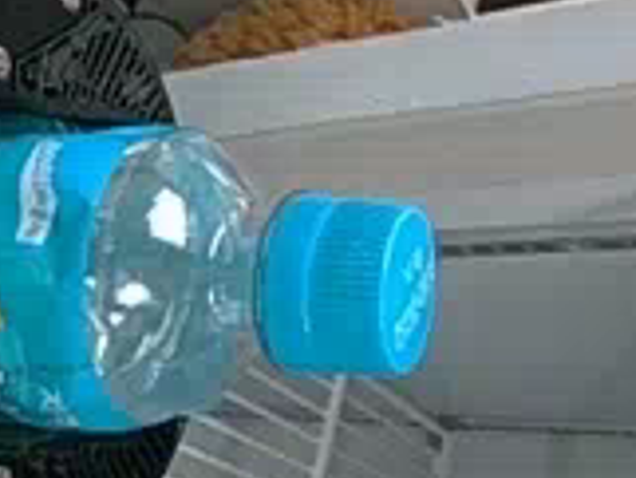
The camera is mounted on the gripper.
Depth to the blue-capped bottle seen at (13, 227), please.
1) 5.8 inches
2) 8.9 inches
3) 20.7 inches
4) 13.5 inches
1
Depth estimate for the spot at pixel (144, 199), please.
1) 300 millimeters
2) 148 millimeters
2
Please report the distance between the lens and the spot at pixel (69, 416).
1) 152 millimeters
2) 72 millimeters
1
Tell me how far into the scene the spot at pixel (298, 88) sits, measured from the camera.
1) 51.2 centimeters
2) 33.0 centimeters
2
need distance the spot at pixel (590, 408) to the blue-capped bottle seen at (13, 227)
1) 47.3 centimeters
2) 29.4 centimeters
1
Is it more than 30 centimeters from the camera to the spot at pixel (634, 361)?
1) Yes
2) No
1
